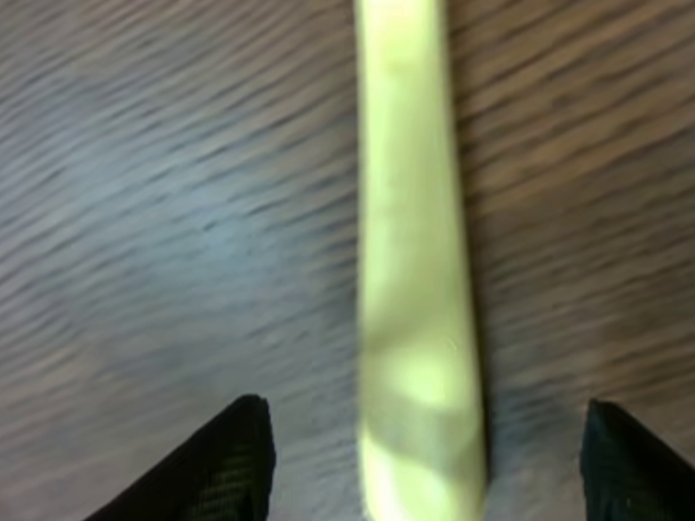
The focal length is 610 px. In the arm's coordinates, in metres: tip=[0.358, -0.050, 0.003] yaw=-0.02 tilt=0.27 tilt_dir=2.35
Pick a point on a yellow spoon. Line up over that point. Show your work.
Yellow spoon: pixel (421, 441)
Where the gripper would land: (432, 404)
Gap right in the picture ≈ -0.001 m
Gap up in the picture ≈ -0.007 m
Picture right, in the arm's axes = (cos(yaw), sin(yaw)) = (cos(-0.02), sin(-0.02)) = (1.000, -0.020)
Picture up, in the arm's axes = (-sin(yaw), cos(yaw)) = (0.020, 1.000)
Move = gap right × picture right + gap up × picture up = -0.001 × (1.000, -0.020) + (-0.007) × (0.020, 1.000) = (-0.001, -0.007) m
Target = tip + move = (0.358, -0.050) + (-0.001, -0.007) = (0.357, -0.057) m
Distance to move = √((-0.001)² + (-0.007)²) = 0.007 m
Lined up before moving (within 0.02 m)? 0.007 < 0.02, so yes
